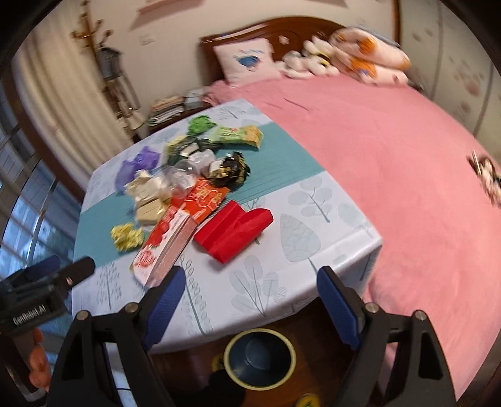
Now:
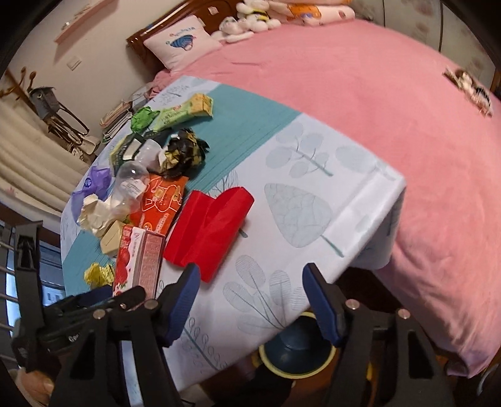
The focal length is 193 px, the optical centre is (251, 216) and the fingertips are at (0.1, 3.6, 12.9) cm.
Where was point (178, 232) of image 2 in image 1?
[211, 225]
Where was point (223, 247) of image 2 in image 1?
[241, 244]
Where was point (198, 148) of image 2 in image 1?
[244, 171]
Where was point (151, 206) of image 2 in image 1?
[193, 199]
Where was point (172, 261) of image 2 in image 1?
[200, 243]
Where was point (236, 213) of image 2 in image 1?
[259, 225]
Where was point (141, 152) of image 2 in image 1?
[199, 156]
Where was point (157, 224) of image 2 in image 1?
[194, 213]
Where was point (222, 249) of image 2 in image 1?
[242, 244]
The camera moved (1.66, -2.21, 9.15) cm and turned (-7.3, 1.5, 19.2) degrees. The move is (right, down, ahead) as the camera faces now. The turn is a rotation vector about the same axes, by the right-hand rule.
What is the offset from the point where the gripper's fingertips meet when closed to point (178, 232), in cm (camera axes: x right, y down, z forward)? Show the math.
In image 1: (211, 225)
Lens distortion: too large to triangulate
Estimated depth ≈ 21.2 cm
Right of the camera ≈ -8.5 cm
Down from the camera ≈ 1.9 cm
Offset = (right, down, depth) - fingertips = (-8.5, 1.9, 21.2) - (0.1, 3.6, 12.9) = (-8.6, -1.7, 8.3) cm
Would closing now pinch that exact spot? no
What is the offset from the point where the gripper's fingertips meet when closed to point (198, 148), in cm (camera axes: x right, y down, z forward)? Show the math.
In image 1: (244, 171)
Lens distortion: too large to triangulate
Estimated depth ≈ 24.8 cm
Right of the camera ≈ -7.3 cm
Down from the camera ≈ -9.4 cm
Offset = (right, down, depth) - fingertips = (-7.3, -9.4, 24.8) - (0.1, 3.6, 12.9) = (-7.4, -13.0, 11.9) cm
Would closing now pinch that exact spot? no
